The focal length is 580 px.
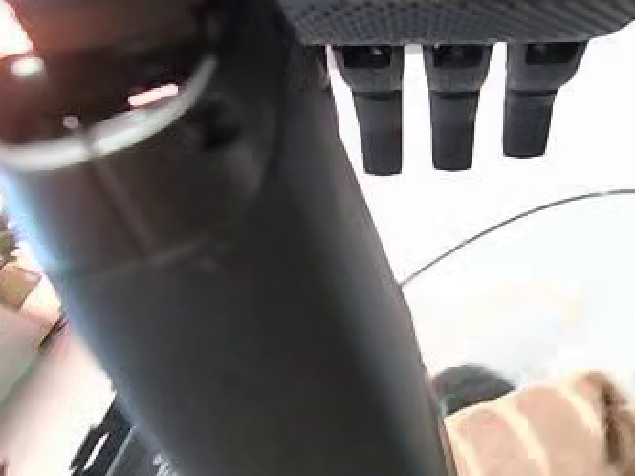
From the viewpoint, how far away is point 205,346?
0.067 meters

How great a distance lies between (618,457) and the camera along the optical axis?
0.242 metres

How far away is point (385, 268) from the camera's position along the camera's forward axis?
8.5 cm

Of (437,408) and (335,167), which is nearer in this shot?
(335,167)

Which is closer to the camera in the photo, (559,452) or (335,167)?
(335,167)

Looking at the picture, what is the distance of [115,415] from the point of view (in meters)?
1.042

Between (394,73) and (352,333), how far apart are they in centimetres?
7.6

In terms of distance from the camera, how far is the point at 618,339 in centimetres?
67.4

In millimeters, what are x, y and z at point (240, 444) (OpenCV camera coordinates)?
(-9, 26, 77)

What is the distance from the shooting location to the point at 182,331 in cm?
6.5

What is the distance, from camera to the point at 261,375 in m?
0.070

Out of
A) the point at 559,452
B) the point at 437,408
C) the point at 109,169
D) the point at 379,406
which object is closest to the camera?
the point at 109,169

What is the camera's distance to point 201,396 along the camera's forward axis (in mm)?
71

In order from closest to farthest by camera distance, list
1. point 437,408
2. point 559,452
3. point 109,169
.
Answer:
point 109,169
point 437,408
point 559,452

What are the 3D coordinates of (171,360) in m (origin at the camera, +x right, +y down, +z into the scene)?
(-0.016, 0.013, 0.068)

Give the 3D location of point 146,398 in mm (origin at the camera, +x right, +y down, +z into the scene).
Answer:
(-19, 18, 72)

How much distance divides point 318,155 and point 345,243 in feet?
0.037

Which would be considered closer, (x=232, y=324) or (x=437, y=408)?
(x=232, y=324)

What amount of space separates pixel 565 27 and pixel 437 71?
0.054 meters

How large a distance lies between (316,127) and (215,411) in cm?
3.6

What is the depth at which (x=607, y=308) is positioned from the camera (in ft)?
2.336
